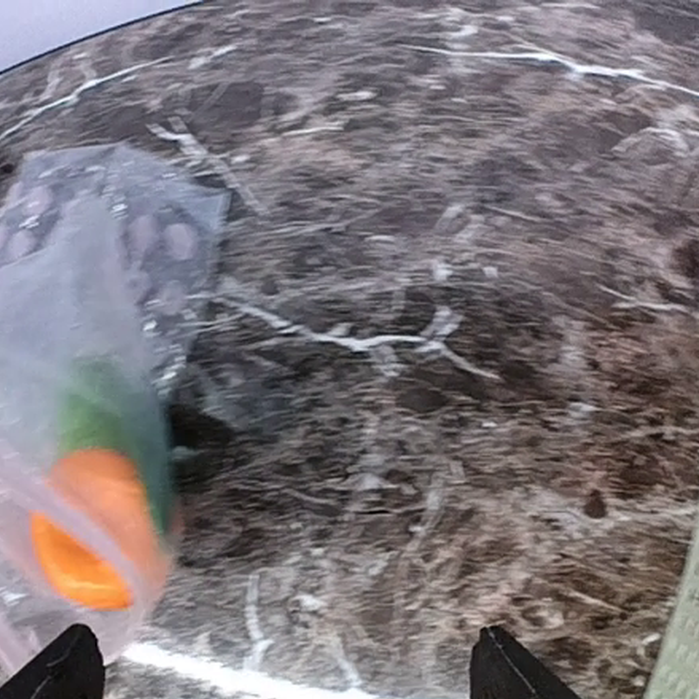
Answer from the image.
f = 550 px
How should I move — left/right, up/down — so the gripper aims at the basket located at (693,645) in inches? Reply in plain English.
7.8in to the right and 4.3in down in the tool frame.
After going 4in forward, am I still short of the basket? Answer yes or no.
No.
